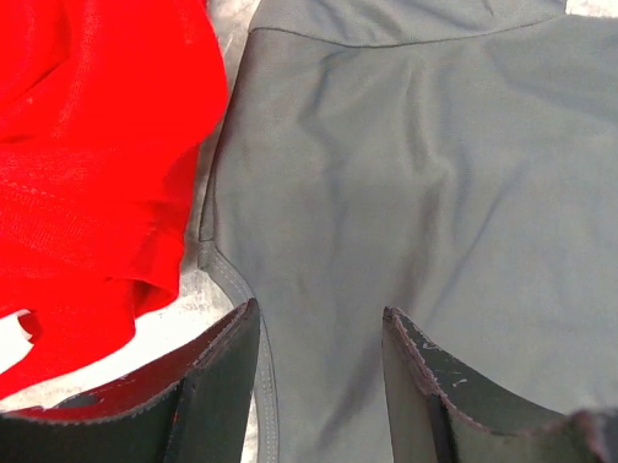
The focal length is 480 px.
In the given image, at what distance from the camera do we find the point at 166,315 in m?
0.259

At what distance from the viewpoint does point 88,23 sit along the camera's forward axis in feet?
0.500

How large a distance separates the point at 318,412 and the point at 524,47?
0.240 meters

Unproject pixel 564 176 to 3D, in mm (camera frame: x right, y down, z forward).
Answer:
(154, -33, 280)

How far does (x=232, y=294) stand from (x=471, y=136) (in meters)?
0.160

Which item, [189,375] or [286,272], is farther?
[286,272]

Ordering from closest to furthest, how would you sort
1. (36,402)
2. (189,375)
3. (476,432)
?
1. (476,432)
2. (189,375)
3. (36,402)

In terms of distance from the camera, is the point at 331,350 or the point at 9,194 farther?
the point at 331,350

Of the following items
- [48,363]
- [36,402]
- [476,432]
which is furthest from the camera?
[36,402]

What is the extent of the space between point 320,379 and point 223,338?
0.571 ft

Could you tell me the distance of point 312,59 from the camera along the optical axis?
255mm

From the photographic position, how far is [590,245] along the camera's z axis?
0.942ft

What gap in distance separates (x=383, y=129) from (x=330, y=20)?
62mm

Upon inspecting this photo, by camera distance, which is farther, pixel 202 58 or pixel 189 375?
pixel 202 58

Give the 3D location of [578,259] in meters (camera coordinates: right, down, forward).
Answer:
(0.167, 0.017, 0.287)

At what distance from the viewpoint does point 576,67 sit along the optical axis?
27.4cm

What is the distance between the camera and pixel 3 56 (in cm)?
16.4

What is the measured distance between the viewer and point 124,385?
0.278 feet

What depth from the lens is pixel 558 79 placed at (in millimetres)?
274

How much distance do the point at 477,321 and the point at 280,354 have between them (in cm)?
12.0

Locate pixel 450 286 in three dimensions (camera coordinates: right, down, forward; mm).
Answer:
(84, 32, 278)

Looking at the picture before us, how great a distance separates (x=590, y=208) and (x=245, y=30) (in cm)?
22.5

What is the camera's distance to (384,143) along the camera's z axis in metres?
0.264
